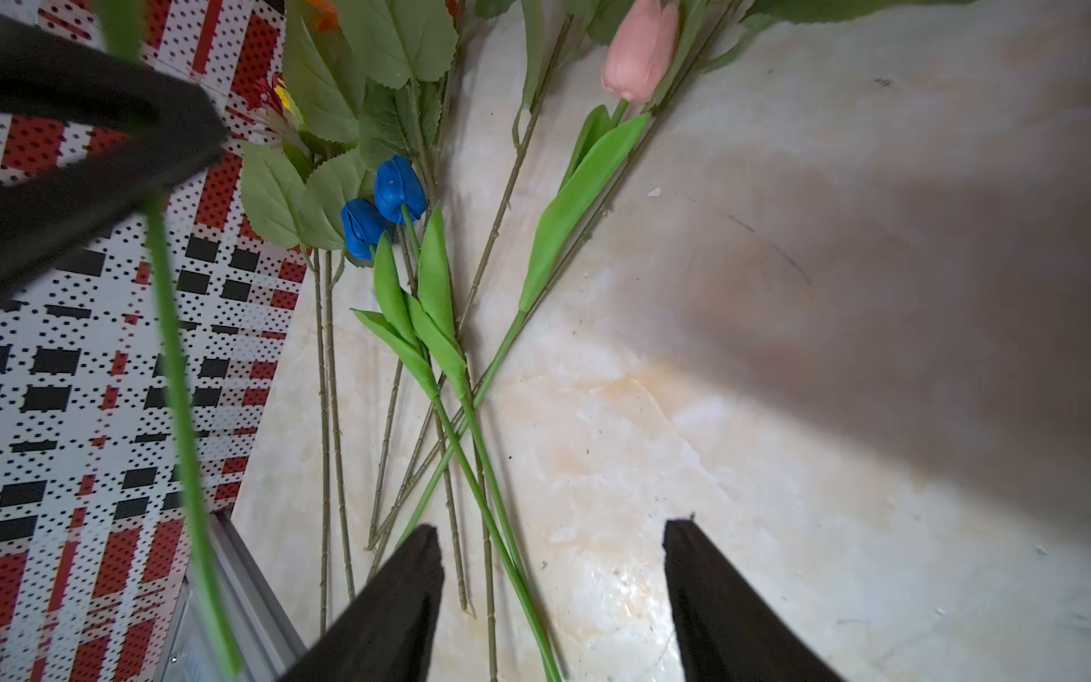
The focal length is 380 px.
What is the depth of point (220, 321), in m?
0.390
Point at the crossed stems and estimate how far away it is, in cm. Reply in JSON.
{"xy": [473, 425], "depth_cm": 23.3}
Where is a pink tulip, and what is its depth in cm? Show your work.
Position in the image: (640, 50)
Opposite edges: (615, 34), (670, 62)
Span in the image = √((670 - 615)² + (62 - 34)²) = 62 px
Physical span ≈ 3.1 cm
Depth = focal length · physical span / span in the image = 380 · 3.1 / 62 = 19.0 cm
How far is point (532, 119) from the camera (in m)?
0.248
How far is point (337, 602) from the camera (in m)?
0.299
